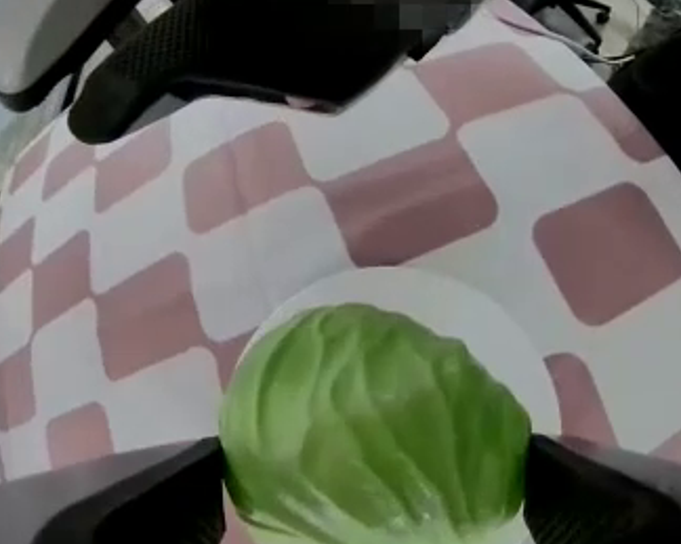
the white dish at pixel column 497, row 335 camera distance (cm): 12.5
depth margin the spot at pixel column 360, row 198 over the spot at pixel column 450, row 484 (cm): 10.3
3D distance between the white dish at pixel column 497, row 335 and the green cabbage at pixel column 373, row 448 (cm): 8.2
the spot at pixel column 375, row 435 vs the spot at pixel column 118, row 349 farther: spot at pixel column 118, row 349
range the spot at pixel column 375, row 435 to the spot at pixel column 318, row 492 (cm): 2.2
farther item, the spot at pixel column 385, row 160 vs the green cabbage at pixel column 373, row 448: spot at pixel column 385, row 160
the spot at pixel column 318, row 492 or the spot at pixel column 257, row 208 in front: spot at pixel column 318, row 492
